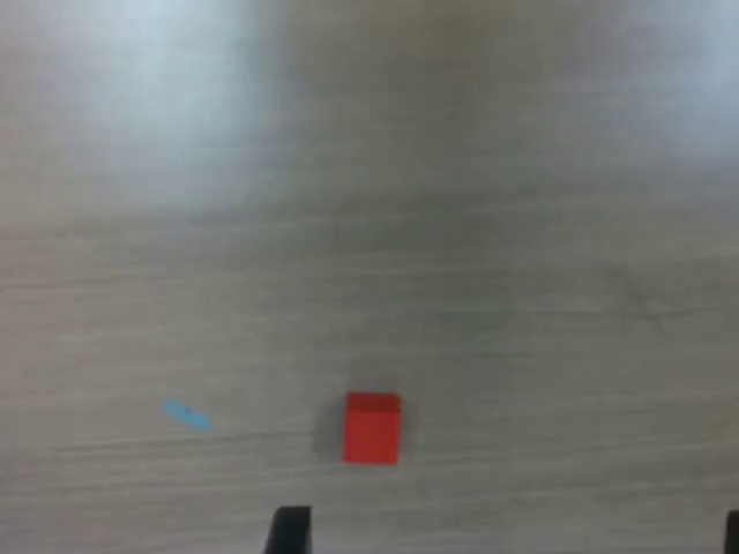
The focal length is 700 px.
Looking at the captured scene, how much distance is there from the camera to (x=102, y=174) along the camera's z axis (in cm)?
32.6

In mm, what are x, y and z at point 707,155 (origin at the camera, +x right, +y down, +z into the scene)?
(155, -57, 326)

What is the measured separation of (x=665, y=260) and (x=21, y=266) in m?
0.301

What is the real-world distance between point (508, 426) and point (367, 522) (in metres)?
0.084

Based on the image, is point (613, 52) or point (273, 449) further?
point (273, 449)

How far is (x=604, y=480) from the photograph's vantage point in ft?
1.145

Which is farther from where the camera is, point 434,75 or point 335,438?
point 335,438

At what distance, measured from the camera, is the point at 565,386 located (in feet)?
1.122

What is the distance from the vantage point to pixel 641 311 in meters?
0.337

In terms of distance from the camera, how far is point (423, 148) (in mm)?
326

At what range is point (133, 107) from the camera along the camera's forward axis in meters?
0.322

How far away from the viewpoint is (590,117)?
1.062 feet

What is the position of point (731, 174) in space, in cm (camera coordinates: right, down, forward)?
(16.7, -4.8, 32.8)

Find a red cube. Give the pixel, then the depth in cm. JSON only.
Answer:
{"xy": [373, 427], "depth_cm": 31.8}

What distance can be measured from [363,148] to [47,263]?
156 millimetres

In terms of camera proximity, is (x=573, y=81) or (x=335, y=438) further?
(x=335, y=438)

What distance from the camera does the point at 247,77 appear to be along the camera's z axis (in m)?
0.320

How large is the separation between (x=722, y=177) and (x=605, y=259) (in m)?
0.064
